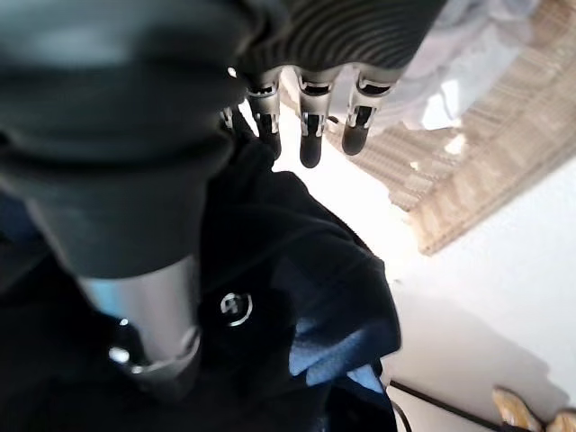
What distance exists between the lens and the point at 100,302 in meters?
0.066

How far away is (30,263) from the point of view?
0.265 feet

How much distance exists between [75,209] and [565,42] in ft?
1.197

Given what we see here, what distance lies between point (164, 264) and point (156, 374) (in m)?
0.037

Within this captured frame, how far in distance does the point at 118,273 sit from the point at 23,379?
0.042 meters

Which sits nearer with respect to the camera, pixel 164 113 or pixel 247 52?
pixel 164 113

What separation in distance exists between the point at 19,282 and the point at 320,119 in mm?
135

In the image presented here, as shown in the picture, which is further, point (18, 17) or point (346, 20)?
point (346, 20)

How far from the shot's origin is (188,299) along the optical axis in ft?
0.240

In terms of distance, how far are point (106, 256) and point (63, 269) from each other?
40mm

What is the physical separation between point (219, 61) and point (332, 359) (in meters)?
0.088

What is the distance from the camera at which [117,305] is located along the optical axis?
66 mm

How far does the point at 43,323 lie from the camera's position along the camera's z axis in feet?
0.247

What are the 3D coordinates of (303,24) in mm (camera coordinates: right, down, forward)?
(7, -46, 64)

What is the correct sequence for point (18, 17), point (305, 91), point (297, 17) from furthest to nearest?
1. point (305, 91)
2. point (297, 17)
3. point (18, 17)

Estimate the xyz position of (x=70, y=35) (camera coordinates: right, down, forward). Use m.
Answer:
(-0.027, -0.026, 0.038)

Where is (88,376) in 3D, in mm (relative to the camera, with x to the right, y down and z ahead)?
(-52, 41, 80)

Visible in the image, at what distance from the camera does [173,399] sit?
0.087 metres

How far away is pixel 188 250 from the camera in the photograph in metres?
0.067

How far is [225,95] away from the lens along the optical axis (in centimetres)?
5.5

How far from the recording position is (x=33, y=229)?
3.34 inches

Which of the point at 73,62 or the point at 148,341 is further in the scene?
the point at 148,341

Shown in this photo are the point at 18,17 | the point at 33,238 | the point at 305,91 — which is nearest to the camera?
the point at 18,17
